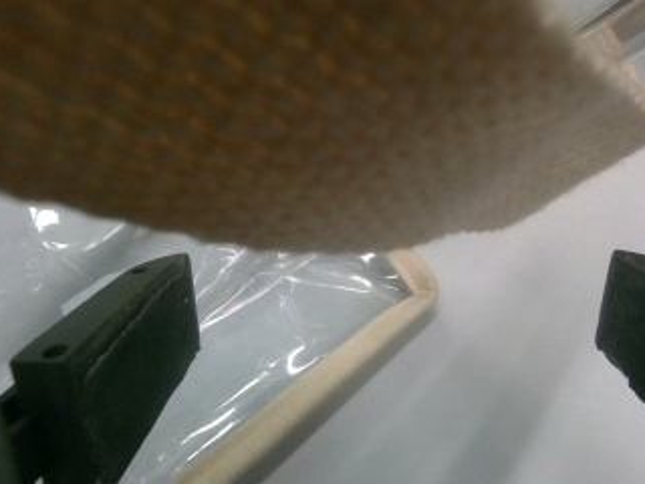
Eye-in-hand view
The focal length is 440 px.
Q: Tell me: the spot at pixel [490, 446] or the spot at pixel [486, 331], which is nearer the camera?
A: The spot at pixel [490, 446]
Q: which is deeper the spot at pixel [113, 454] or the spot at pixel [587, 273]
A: The spot at pixel [587, 273]
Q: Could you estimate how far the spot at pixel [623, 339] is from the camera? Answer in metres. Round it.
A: Roughly 0.08 m
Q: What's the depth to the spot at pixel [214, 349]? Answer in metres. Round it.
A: Roughly 0.14 m
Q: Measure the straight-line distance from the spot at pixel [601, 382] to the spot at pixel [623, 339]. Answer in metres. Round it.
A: Roughly 0.10 m
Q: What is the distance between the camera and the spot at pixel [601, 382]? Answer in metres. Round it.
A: Roughly 0.16 m
